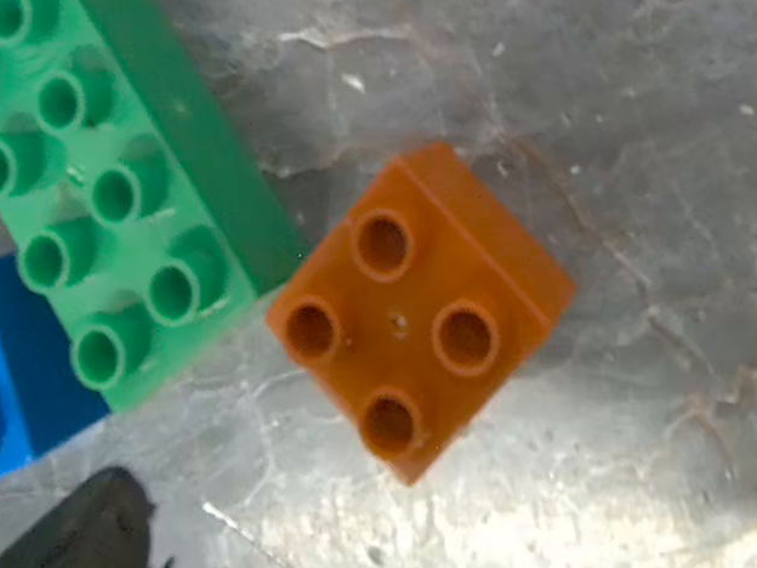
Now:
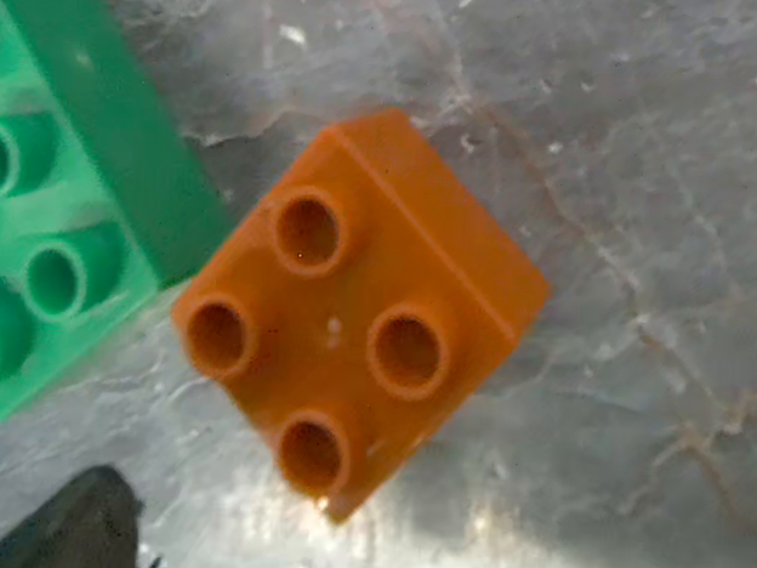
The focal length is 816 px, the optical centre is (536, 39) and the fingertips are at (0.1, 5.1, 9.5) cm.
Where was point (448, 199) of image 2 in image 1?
[490, 215]
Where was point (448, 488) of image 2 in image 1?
[494, 459]
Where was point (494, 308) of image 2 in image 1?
[533, 303]
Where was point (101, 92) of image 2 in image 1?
[196, 135]
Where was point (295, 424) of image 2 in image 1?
[375, 399]
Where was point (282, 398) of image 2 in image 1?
[363, 379]
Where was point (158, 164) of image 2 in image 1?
[244, 194]
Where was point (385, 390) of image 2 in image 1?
[448, 370]
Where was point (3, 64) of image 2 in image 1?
[120, 115]
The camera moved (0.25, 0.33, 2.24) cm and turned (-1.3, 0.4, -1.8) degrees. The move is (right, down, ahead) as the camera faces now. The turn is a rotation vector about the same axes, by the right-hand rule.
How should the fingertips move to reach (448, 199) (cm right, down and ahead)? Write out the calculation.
Match in image 1: (490, 215)
Lens distortion: small
Without the rotation = (490, 215) rotated by (1.3, -0.4, 1.8) degrees = (479, 194)
Shift in x = 479 - 448 = 31 px
Pixels from centre = 479 - 536 = -57 px
Depth = (focal length * move right - pixels from centre * move ahead) / shift = (816 * 0.25 - (-57) * 2.24) / 31 = (204 - (-127.68)) / 31 = 331.68 / 31 = 10.7 cm
Right of the camera = (x - centre x) * depth / focal length = (448 - 536) * 10.7 / 816 = -1.2 cm
Down from the camera = (y - centre y) * depth / focal length = (199 - 39) * 10.7 / 816 = 2.1 cm
From the fingertips = (right, down, depth) - fingertips = (-1.2, 2.1, 10.7) - (0.1, 5.1, 9.5) = (-1.3, -3.0, 1.2) cm
If I closed now, would that point be between the fingertips? no
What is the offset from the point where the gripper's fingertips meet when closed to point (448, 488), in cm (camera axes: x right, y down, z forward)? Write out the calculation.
Match in image 1: (494, 459)
Lens distortion: small
Without the rotation = (494, 459) rotated by (1.3, -0.4, 1.8) degrees = (476, 434)
Shift in y = 434 - 488 = -54 px
Pixels from centre = 434 - 39 = 395 px
Depth = (focal length * move down - pixels from centre * move ahead) / shift = (816 * 0.33 - 395 * 2.24) / (-54) = (269.28 - 884.8) / (-54) = -615.52 / (-54) = 11.4 cm
Right of the camera ≈ -1.2 cm
Down from the camera ≈ 5.9 cm
From the fingertips = (right, down, depth) - fingertips = (-1.2, 5.9, 11.4) - (0.1, 5.1, 9.5) = (-1.3, 0.8, 1.9) cm
If I closed now, would that point be between the fingertips? maybe
